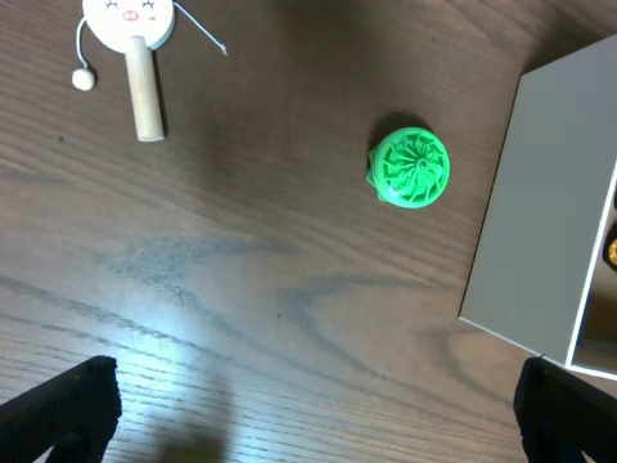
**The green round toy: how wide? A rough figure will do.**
0.05 meters

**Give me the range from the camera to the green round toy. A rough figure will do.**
0.26 meters

